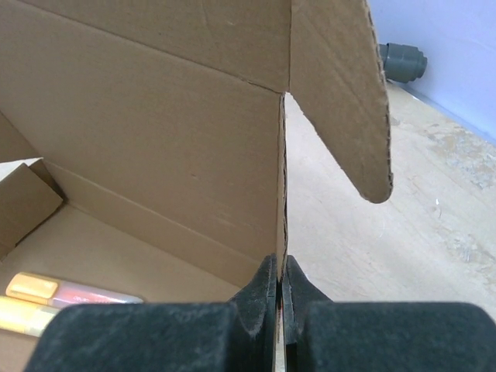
Query: The yellow highlighter at <10, 314> sideways from the fingers: how far? Roughly is fine. Reply in plain English.
Result: Should be 23 cm left.
Query: Tell me whether the orange highlighter at <35, 288> or the cardboard at <131, 91> is closer to the end effector's fingertips. Reply in plain English.
Result: The nearer one: the cardboard.
Query: How far ahead along the tool axis is the yellow highlighter at <10, 314> from the TCP? Roughly is fine. Reply in plain English.
Result: Approx. 3 cm.
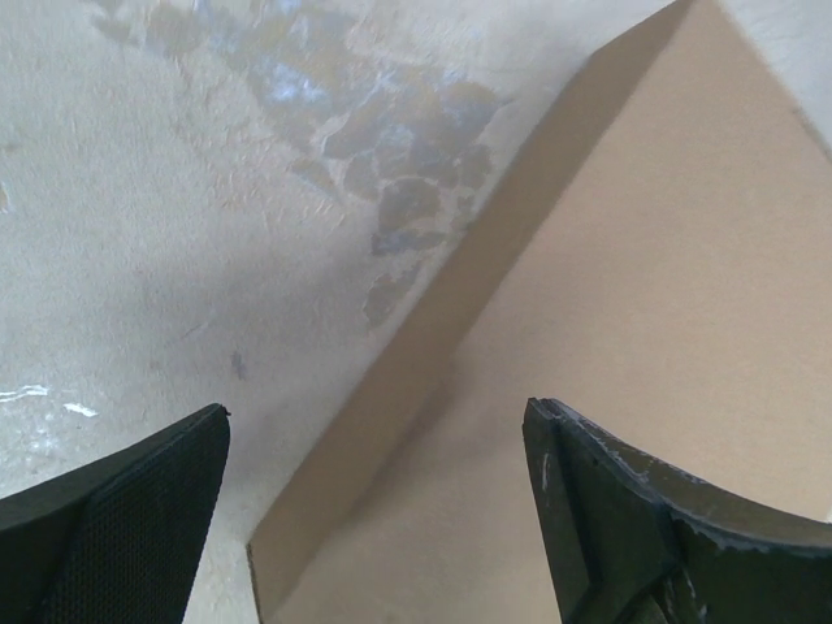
Query: The cardboard box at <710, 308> sideways from the fingers: how far? Roughly is fine. Reply in plain English.
Result: Should be 12 cm right.
Query: How far ahead along the tool axis is the cardboard box from the TCP? Roughly is fine. Reply in plain English.
Result: Approx. 6 cm.
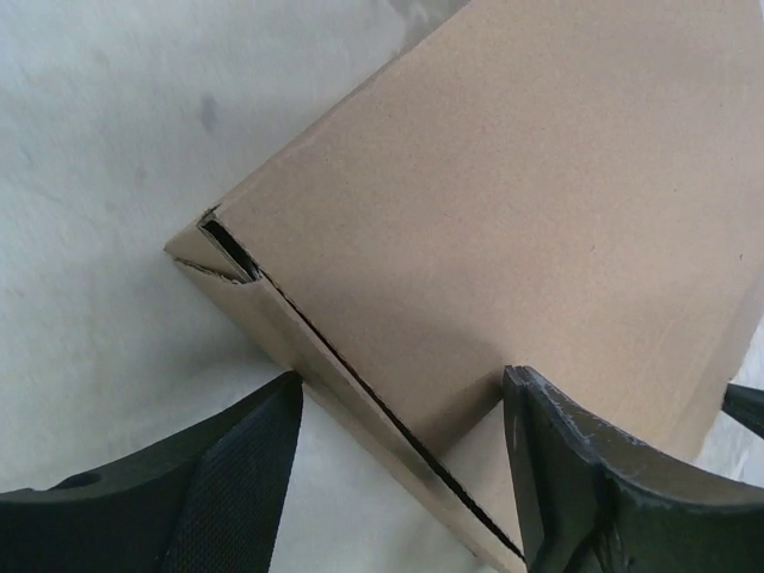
Query: The cardboard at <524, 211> sideways from the fingers: how far? Roughly is fine. Reply in plain English.
Result: Should be 4 cm right.
Query: How far ahead along the tool axis is the cardboard from the TCP? Roughly is fine. Reply in plain English.
Result: Approx. 4 cm.
